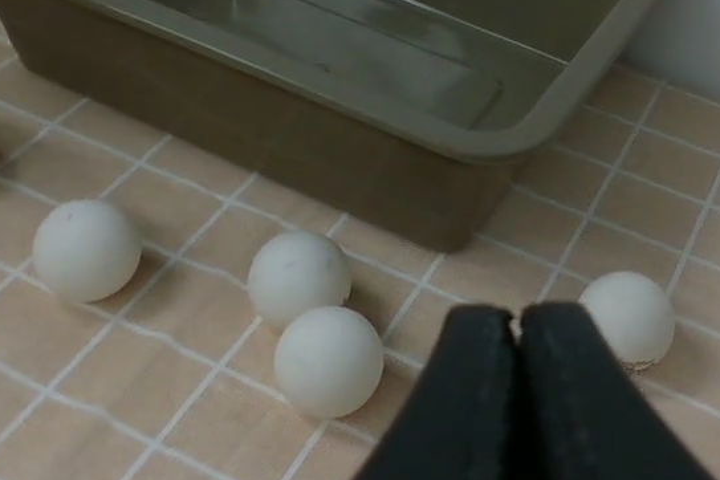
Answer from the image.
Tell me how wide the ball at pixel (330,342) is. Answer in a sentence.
A grasp on the ball at pixel (330,342) requires a jaw opening of about 3.9 cm.
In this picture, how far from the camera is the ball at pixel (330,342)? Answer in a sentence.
The depth of the ball at pixel (330,342) is 43.2 cm.
